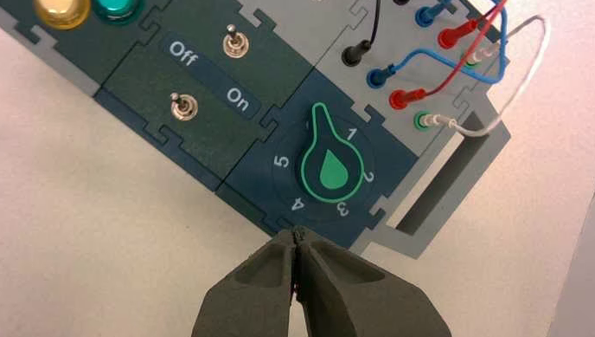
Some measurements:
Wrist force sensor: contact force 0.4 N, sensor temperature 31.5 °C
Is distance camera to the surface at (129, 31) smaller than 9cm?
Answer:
nope
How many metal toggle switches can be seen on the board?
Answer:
There are two metal toggle switches.
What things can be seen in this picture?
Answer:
A task board with a dial, toggle switches, buttons, plugs and wires, plus gripper fingers
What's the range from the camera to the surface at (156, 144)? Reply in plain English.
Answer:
24.0cm from the camera.
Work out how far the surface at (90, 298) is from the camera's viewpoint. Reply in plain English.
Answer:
About 31.6cm.
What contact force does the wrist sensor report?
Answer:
0.4 N
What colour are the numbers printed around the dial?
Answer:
White
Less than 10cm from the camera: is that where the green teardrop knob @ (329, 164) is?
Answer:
nope
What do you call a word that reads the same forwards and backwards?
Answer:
A palindrome
